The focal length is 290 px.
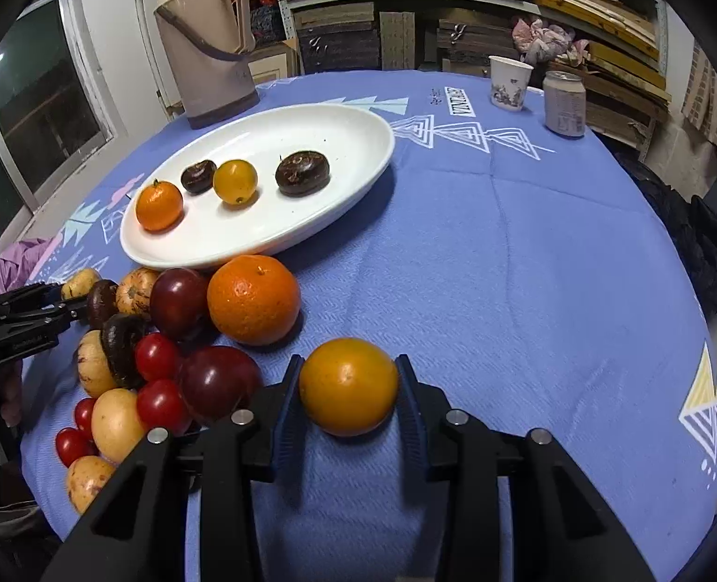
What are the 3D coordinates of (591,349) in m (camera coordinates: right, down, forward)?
(0.134, 0.033, 0.122)

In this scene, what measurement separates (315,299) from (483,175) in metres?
0.183

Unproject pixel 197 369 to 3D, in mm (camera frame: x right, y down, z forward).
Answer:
(-67, 33, 103)

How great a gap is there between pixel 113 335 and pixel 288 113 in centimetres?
30.0

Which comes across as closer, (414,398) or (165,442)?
(165,442)

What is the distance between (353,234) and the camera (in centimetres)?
19.1

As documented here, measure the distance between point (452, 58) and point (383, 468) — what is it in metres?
1.446

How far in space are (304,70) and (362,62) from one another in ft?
0.984

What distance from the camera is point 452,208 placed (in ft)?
0.651

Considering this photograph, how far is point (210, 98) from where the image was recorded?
0.394 meters

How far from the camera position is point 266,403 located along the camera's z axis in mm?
84

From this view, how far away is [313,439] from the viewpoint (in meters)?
0.116

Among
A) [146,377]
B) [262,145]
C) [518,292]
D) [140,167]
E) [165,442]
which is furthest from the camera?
[140,167]

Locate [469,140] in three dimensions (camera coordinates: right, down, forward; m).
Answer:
(0.123, -0.164, 0.267)

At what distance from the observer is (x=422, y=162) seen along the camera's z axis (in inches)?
9.51

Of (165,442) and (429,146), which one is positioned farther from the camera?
(429,146)

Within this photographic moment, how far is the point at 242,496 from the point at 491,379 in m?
0.118

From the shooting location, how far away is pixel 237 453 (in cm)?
6.0

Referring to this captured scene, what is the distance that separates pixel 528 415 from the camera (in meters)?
0.110

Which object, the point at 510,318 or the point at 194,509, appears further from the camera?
the point at 510,318

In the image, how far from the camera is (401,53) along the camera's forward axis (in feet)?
3.251

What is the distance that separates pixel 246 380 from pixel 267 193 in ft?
0.552

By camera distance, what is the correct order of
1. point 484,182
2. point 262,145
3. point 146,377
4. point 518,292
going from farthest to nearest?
point 262,145 > point 484,182 > point 518,292 > point 146,377
